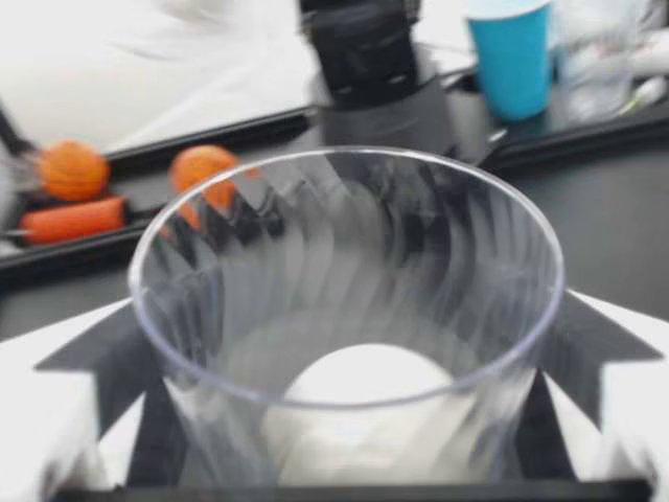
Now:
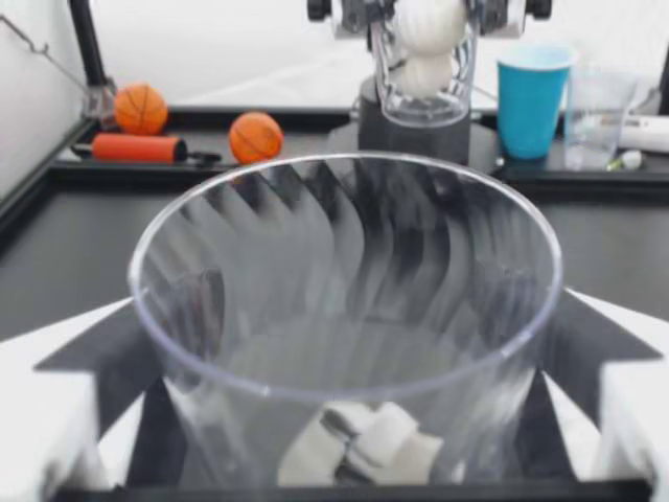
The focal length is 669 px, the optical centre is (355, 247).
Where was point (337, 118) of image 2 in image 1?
[293, 124]
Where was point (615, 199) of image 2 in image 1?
[641, 147]
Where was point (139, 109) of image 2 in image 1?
[70, 171]
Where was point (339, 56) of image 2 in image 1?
[282, 44]
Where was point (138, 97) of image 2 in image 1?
[66, 158]
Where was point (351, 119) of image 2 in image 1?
[309, 121]
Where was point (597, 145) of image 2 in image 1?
[605, 82]
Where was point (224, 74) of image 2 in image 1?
[159, 100]
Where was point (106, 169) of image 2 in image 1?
[46, 257]
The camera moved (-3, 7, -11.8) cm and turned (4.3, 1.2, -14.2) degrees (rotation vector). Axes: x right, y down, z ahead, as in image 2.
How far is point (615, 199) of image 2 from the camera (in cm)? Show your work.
Same point in image 1: (641, 147)
Lens distortion: small
Corrected for the turn = (641, 147) rotated by (-4.3, -1.2, 14.2) degrees = (633, 268)
Disparity in y = 268 - 199 = 69 px
Pixels from centre = 268 - 247 = 21 px
Depth = (focal length · move down - pixels from centre · move ahead) / disparity = (669 · 7 - 21 · (-11.8)) / 69 = (4683 - (-247.8)) / 69 = 4930.8 / 69 = 71.5 cm
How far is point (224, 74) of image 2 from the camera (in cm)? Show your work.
Same point in image 1: (159, 100)
Lens distortion: small
Corrected for the turn = (159, 100) rotated by (-4.3, -1.2, 14.2) degrees = (183, 106)
Disparity in x = 183 - 224 = -41 px
Pixels from centre = 183 - 355 = -172 px
Depth = (focal length · move right - pixels from centre · move ahead) / disparity = (669 · (-3) - (-172) · (-11.8)) / (-41) = (-2007 - 2029.6) / (-41) = -4036.6 / (-41) = 98.5 cm
